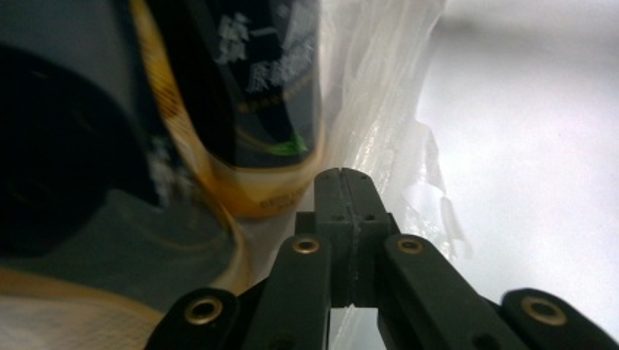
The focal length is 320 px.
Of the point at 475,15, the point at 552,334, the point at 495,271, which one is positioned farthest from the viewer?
the point at 475,15

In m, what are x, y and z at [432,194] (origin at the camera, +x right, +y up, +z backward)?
(0.056, -0.009, -0.143)

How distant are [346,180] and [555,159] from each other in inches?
5.07

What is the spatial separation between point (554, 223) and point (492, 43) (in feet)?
0.435

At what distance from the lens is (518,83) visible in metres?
0.191

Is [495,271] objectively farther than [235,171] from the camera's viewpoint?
Yes

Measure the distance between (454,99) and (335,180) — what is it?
0.394ft

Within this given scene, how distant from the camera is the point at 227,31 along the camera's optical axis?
0.227 feet

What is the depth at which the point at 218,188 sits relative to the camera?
0.091 metres

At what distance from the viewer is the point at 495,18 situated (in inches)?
8.95

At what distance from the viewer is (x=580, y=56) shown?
0.205 metres

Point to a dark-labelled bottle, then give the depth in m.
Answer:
[251, 102], 0.084 m

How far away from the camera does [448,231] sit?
0.431 ft

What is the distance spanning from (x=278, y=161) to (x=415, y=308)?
0.065m

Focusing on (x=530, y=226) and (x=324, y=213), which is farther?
(x=530, y=226)

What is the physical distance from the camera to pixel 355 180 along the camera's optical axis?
3.94 inches

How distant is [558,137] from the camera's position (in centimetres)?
16.8

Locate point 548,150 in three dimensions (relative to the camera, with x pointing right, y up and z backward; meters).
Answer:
(0.124, 0.013, -0.164)
